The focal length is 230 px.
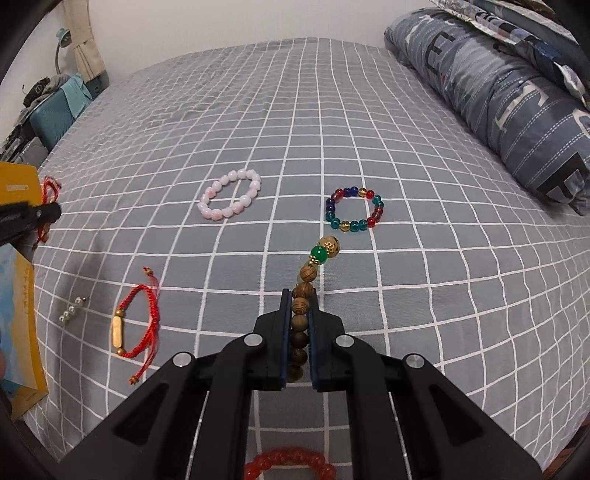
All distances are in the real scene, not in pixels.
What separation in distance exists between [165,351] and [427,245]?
260 millimetres

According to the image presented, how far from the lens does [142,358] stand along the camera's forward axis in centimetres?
13.8

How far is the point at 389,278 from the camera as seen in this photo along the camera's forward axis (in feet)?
0.610

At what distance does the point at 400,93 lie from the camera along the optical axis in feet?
1.577

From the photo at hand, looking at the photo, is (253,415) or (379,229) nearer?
(253,415)

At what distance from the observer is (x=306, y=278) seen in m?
0.121

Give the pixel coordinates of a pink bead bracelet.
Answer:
(229,199)

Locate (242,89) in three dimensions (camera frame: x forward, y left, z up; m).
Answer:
(0.475, 0.152, 0.389)

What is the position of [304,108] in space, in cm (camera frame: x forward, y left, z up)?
(40.0, -0.6, 26.4)

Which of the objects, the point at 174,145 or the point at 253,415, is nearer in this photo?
the point at 253,415

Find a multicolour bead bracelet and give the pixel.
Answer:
(354,208)

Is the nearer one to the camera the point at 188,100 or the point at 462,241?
the point at 462,241

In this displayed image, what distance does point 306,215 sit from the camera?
22.8cm

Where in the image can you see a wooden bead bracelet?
(308, 275)

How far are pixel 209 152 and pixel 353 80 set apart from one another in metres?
0.468

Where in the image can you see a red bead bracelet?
[290, 461]

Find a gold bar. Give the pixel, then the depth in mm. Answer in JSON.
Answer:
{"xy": [117, 332], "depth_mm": 141}

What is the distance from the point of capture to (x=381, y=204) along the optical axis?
0.761 ft

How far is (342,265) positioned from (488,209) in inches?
9.16

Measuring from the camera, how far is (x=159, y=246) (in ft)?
0.667

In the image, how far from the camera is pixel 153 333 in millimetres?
148

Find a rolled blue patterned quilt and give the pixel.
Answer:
[508, 92]

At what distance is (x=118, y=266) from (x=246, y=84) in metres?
0.543
